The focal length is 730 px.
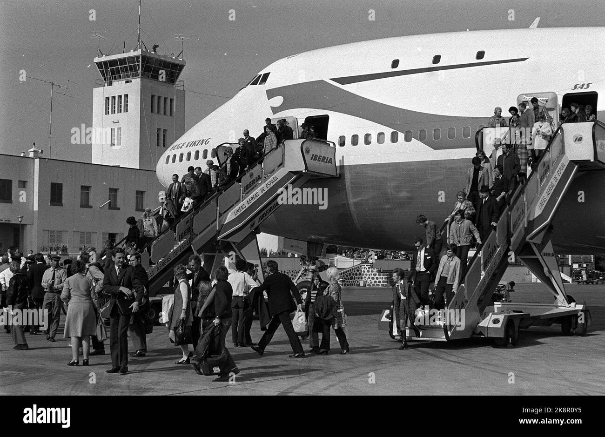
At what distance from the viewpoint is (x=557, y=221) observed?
17531 millimetres

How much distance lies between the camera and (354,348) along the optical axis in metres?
14.7

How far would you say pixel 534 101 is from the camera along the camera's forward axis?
1683 cm

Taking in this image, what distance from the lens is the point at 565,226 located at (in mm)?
17500

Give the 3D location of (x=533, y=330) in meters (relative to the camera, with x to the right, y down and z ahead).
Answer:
(5.81, 2.81, 18.41)

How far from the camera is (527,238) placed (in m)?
16.1

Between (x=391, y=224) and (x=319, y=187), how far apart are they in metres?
2.28

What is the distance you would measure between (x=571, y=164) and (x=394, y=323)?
210 inches

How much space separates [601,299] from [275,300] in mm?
25773

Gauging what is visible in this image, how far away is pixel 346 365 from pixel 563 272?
5336cm

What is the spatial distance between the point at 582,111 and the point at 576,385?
25.8ft

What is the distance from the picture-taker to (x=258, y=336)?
16969 millimetres

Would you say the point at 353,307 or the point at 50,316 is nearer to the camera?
the point at 50,316

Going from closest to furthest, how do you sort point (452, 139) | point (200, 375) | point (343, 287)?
point (200, 375) → point (452, 139) → point (343, 287)

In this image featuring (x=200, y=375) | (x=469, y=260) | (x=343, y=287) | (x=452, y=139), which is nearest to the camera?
(x=200, y=375)

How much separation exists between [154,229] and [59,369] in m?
9.48

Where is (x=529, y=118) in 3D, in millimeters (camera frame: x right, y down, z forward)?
(5221, -2303, 16844)

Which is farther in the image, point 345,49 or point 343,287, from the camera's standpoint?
point 343,287

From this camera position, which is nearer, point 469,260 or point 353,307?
point 469,260

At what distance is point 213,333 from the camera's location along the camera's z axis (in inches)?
432

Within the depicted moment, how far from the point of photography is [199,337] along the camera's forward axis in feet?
39.9

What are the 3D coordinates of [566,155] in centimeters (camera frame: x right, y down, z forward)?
(578, -139, 1605)

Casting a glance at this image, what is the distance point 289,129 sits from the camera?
20.5 meters
